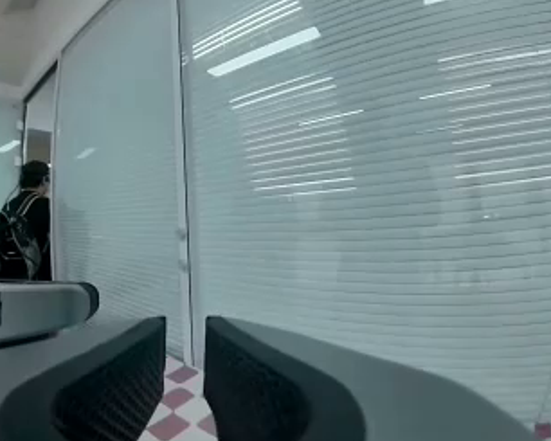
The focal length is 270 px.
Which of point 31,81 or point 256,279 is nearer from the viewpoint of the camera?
point 256,279

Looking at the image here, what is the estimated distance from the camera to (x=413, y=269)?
0.59 m

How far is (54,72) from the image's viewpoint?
1.42m

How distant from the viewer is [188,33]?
0.80m

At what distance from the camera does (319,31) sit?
630mm

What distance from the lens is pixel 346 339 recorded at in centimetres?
64.7

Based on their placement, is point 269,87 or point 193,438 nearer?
point 193,438

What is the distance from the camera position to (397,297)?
0.60 meters

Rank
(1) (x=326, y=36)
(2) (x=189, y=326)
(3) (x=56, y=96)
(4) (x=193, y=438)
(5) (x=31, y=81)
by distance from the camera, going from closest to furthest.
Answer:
(4) (x=193, y=438) → (1) (x=326, y=36) → (2) (x=189, y=326) → (3) (x=56, y=96) → (5) (x=31, y=81)

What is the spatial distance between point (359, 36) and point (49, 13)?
2573 millimetres

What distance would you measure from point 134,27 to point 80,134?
0.63 meters

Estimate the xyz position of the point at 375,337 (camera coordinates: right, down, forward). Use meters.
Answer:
(0.233, 0.262, 0.620)

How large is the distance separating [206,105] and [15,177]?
2269 millimetres

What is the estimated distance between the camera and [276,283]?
2.361 ft

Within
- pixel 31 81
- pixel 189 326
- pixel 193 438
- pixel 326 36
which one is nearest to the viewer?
pixel 193 438

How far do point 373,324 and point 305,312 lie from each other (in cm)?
16.3

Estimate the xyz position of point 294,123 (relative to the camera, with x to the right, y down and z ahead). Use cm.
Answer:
(5.5, -24.3, 68.0)

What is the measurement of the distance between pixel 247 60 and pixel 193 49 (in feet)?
0.77

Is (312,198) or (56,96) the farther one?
(56,96)

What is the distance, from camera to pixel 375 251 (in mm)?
620

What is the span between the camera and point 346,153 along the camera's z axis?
0.64 m

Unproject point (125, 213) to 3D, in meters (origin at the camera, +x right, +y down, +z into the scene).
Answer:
(-0.588, -0.020, 0.966)

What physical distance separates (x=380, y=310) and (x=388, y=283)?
0.06m
